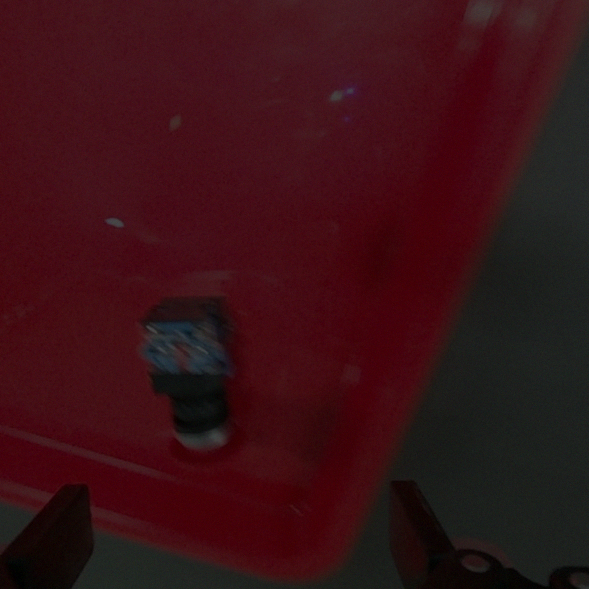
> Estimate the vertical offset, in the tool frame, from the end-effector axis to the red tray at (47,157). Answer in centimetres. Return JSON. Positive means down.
{"down_cm": -12.8}
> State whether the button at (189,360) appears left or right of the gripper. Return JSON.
{"estimate": "left"}
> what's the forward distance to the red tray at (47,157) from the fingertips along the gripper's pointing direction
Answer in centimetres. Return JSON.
{"estimate_cm": 6.7}
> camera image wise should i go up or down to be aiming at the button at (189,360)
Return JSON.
{"estimate": "up"}
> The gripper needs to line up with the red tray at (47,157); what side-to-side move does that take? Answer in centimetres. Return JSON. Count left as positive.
{"left_cm": 8.8}
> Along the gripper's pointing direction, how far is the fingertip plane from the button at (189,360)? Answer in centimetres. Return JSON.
{"estimate_cm": 6.4}
